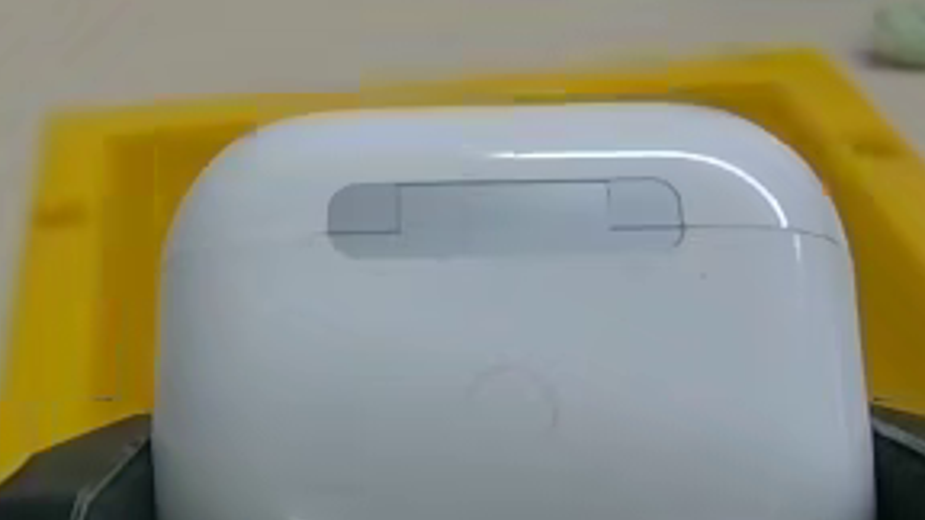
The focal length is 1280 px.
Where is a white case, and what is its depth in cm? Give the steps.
Location: (512, 399)
Edge pixels: (155, 402), (865, 402)
Apparent size = 865 - 155 = 710 px
True size ≈ 5.0 cm
Depth = focal length * true size / apparent size = 1280 * 5.0 / 710 = 9.0 cm
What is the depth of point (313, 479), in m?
0.09
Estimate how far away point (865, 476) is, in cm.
8.7
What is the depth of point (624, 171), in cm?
9.4
